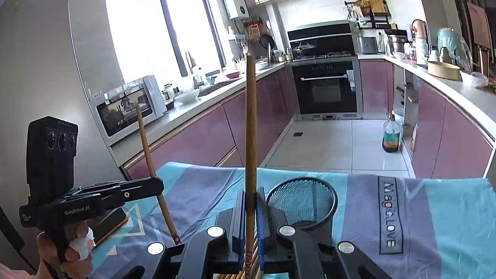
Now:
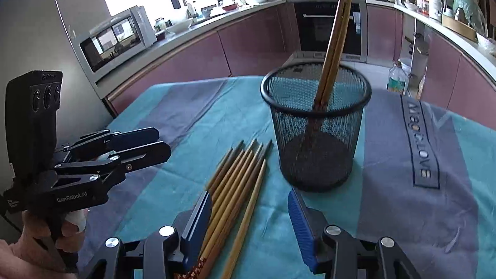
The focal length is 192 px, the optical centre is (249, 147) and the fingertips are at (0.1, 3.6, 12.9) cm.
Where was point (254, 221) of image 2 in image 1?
out of view
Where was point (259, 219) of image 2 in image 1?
out of view
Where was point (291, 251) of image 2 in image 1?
out of view
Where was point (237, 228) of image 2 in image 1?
out of view
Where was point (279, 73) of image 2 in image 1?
[279, 188]
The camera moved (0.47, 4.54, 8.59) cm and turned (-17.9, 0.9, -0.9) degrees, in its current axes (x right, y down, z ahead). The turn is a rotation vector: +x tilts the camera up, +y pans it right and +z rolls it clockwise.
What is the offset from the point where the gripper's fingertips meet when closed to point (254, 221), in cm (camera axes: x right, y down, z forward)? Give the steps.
In image 1: out of view, so can't triangulate
Depth ≈ 17.0 cm
Right of the camera ≈ 0.5 cm
Down from the camera ≈ 6.9 cm
Offset = (right, down, depth) - fingertips = (0.5, 6.9, 17.0) - (0.1, 3.6, 12.9) = (0.4, 3.3, 4.1) cm
Between the fingers? no
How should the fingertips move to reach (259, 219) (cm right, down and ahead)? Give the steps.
In image 1: out of view, so can't triangulate
Depth ≈ 17.0 cm
Right of the camera ≈ 0.9 cm
Down from the camera ≈ 6.7 cm
Offset = (right, down, depth) - fingertips = (0.9, 6.7, 17.0) - (0.1, 3.6, 12.9) = (0.8, 3.1, 4.1) cm
Between the fingers? no
